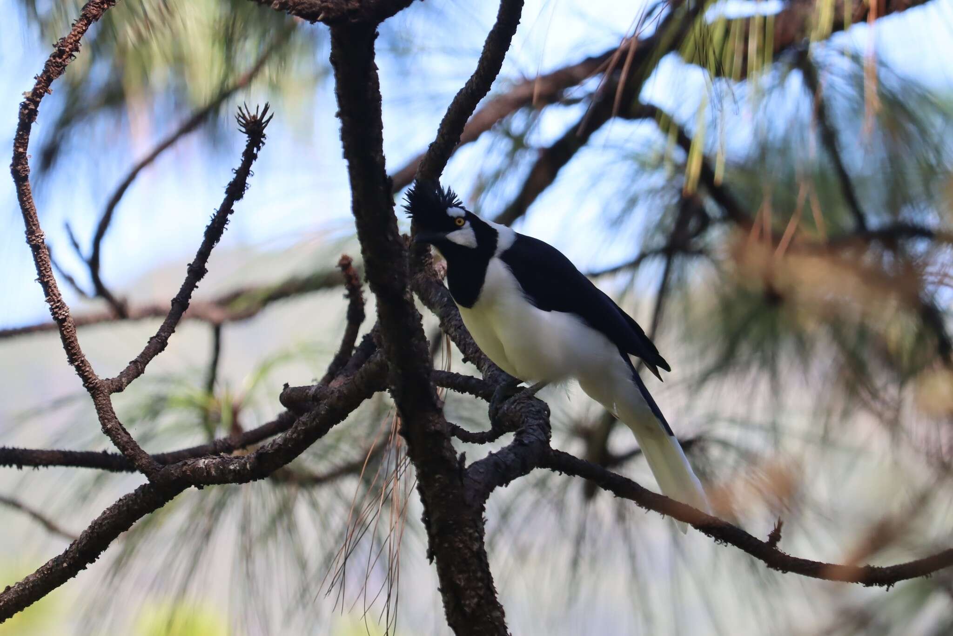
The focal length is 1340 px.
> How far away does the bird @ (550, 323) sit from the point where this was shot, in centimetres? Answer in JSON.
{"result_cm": 104}
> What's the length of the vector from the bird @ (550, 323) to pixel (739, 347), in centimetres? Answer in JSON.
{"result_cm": 18}
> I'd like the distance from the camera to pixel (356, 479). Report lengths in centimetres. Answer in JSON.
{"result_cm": 115}
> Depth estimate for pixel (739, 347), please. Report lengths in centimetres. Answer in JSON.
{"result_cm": 111}
